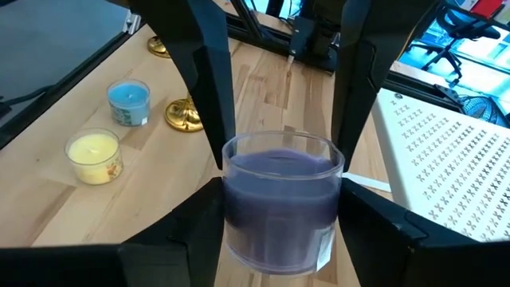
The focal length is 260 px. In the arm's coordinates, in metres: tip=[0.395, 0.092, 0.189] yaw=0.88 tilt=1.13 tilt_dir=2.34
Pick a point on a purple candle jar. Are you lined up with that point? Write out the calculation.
Purple candle jar: at (282, 164)
Spot straight below the gripper: (285, 187)
Offset right in the image ≈ -0.004 m
Offset up in the image ≈ 0.007 m
Image right, in the arm's axes = (cos(yaw), sin(yaw)) = (cos(0.88), sin(0.88)) = (0.637, 0.771)
Image up, in the arm's axes = (-sin(yaw), cos(yaw)) = (-0.771, 0.637)
Move = offset right · image right + offset up · image up = -0.004 · (0.637, 0.771) + 0.007 · (-0.771, 0.637) = (-0.008, 0.001) m
Target = tip + move = (0.395, 0.092) + (-0.008, 0.001) = (0.387, 0.093) m
Distance to move = √((-0.008)² + 0.001²) = 0.008 m
Lined up (within 0.02 m)? 0.008 < 0.02, so yes
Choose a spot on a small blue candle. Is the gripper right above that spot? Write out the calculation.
Small blue candle: at (128, 91)
Spot straight below the gripper: (285, 187)
Offset right in the image ≈ -0.158 m
Offset up in the image ≈ 0.225 m
Image right, in the arm's axes = (cos(yaw), sin(yaw)) = (cos(0.88), sin(0.88)) = (0.637, 0.771)
Image up, in the arm's axes = (-sin(yaw), cos(yaw)) = (-0.771, 0.637)
Move = offset right · image right + offset up · image up = -0.158 · (0.637, 0.771) + 0.225 · (-0.771, 0.637) = (-0.274, 0.022) m
Target = tip + move = (0.395, 0.092) + (-0.274, 0.022) = (0.121, 0.114) m
Distance to move = √((-0.274)² + 0.022²) = 0.275 m
Lined up (within 0.02 m)? 0.275 ≥ 0.02, so no
